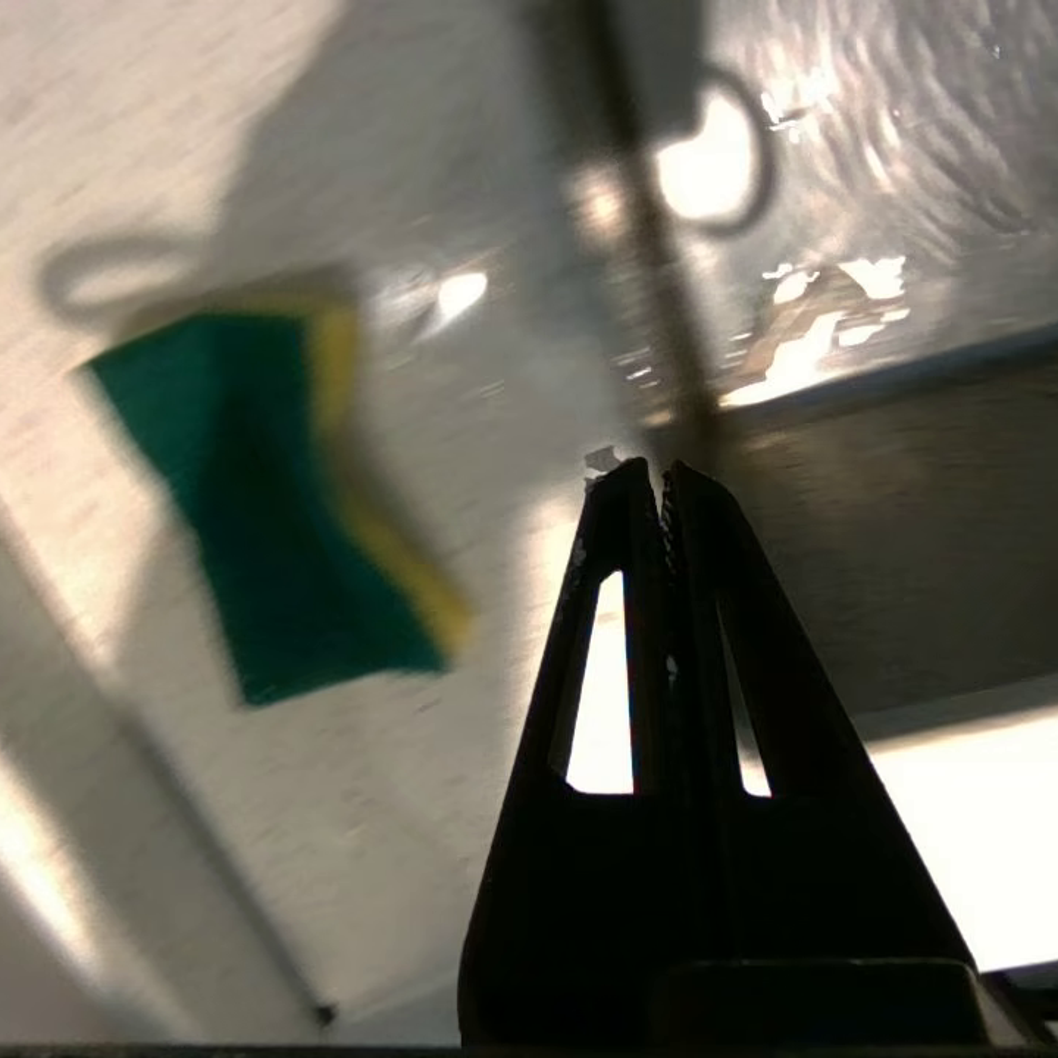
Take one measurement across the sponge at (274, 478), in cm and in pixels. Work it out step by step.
Actual size ≈ 9.3 cm
Edge pixels: (210, 311), (351, 677)
Apparent size = √((351 − 210)² + (677 − 311)²) = 392 px
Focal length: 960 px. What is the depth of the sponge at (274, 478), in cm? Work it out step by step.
Depth = focal length × actual size / apparent size = 960 × 9.3 / 392 = 22.8 cm
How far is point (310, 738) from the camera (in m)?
0.267
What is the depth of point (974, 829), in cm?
27.5
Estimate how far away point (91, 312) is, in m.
0.221
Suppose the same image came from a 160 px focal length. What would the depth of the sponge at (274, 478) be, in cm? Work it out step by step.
Depth = focal length × actual size / apparent size = 160 × 9.3 / 392 = 3.8 cm
